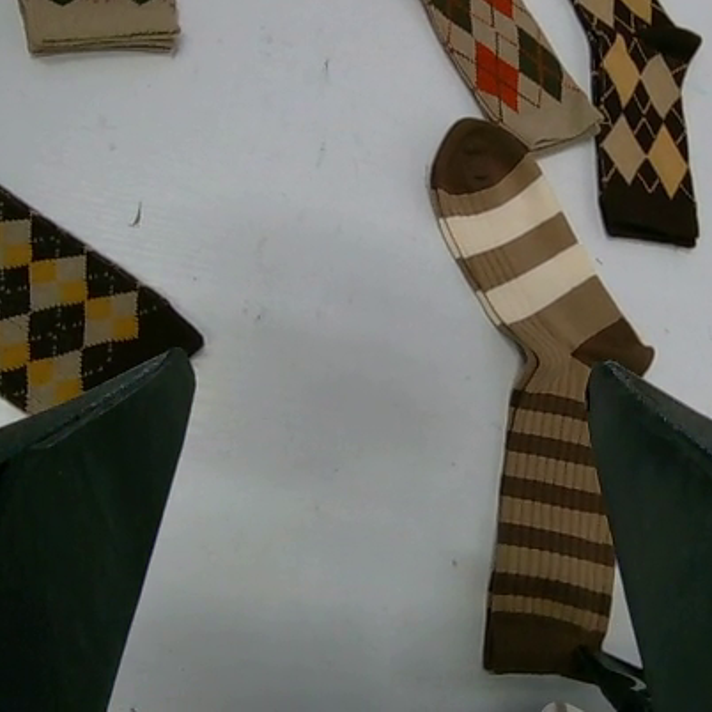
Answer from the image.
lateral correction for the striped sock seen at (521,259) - 6.7 cm right
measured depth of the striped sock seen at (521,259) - 42.0 cm
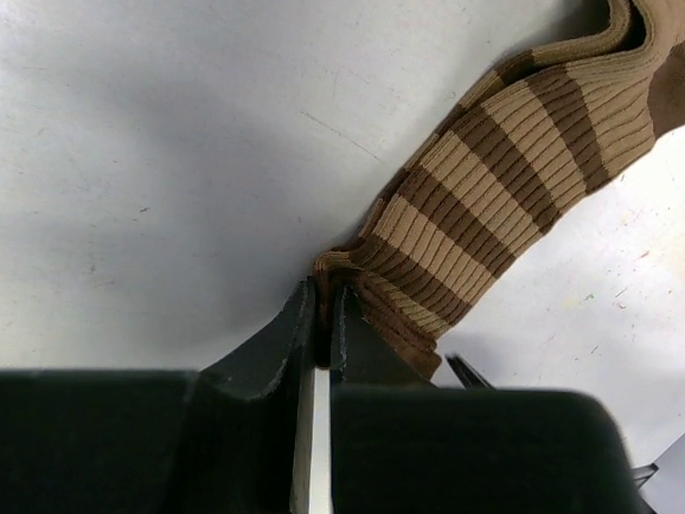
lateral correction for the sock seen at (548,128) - 7.0 cm right
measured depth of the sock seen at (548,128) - 14.9 cm
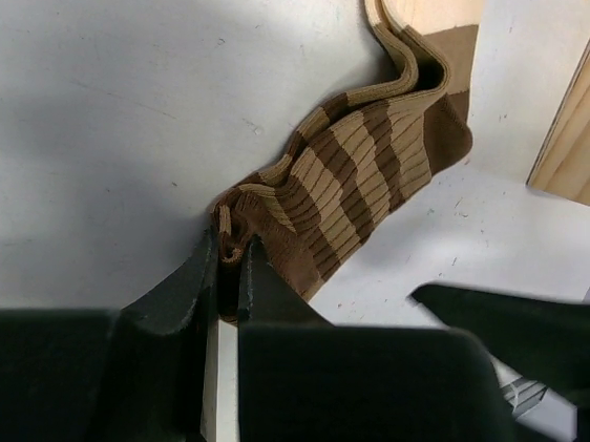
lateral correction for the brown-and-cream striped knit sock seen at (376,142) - 5.7 cm right
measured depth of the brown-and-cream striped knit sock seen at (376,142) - 17.2 cm
